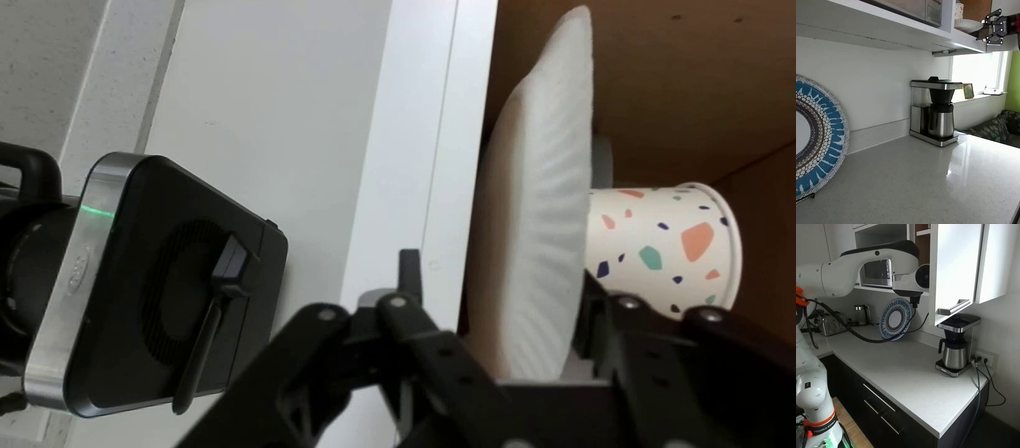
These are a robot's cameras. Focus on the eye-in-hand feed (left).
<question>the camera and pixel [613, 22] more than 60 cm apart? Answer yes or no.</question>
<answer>no</answer>
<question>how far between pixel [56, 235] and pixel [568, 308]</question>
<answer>approx. 34.5 cm</answer>
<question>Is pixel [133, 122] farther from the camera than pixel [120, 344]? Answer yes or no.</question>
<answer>yes</answer>
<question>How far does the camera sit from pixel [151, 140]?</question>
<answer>approx. 61.8 cm</answer>
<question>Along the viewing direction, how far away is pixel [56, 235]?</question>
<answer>approx. 32.2 cm</answer>
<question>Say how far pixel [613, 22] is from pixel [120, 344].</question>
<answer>approx. 35.6 cm</answer>
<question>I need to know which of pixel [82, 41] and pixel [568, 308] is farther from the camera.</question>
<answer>pixel [82, 41]</answer>
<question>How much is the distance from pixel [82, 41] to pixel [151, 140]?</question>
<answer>approx. 16.5 cm</answer>
